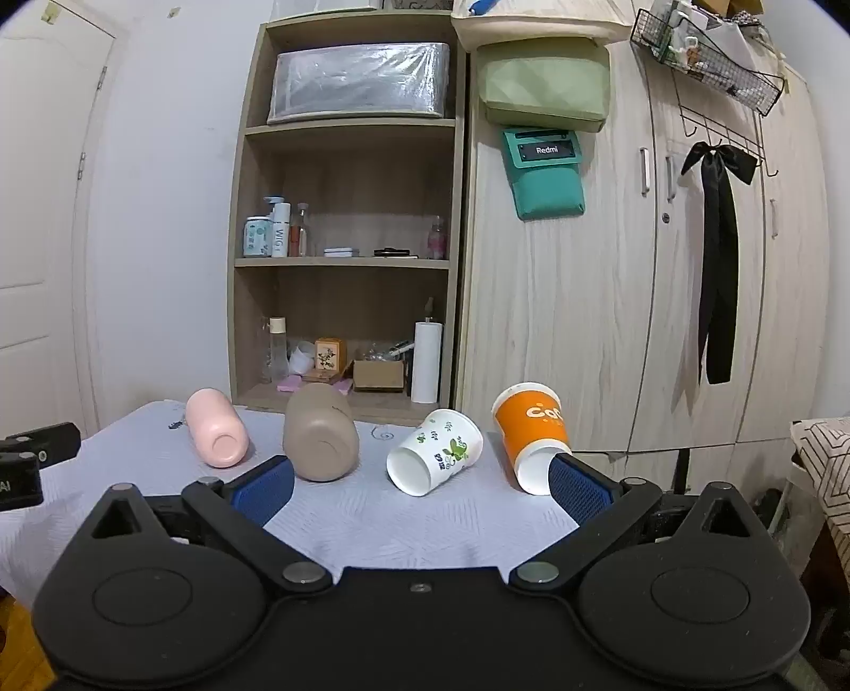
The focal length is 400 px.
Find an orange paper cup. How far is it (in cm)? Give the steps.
Pixel: (526, 411)
Edge pixels: (505, 449), (565, 427)
Size in pixels = sqrt((565 - 505)^2 + (449 - 427)^2) = 64 px
True size: about 6.7 cm
Distance = focal length * true size / size in pixels = 400 * 6.7 / 64 = 41.9 cm
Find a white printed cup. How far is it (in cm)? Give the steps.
Pixel: (447, 442)
Edge pixels: (399, 488), (470, 420)
Size in pixels = sqrt((470 - 399)^2 + (488 - 420)^2) = 98 px
True size: about 9.8 cm
Distance = focal length * true size / size in pixels = 400 * 9.8 / 98 = 40.0 cm
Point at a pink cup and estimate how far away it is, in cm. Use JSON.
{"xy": [219, 435], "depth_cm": 35.6}
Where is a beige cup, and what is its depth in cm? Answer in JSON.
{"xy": [320, 432], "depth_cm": 35.4}
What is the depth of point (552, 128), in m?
0.588
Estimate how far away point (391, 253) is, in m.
0.890
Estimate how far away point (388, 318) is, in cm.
105.5
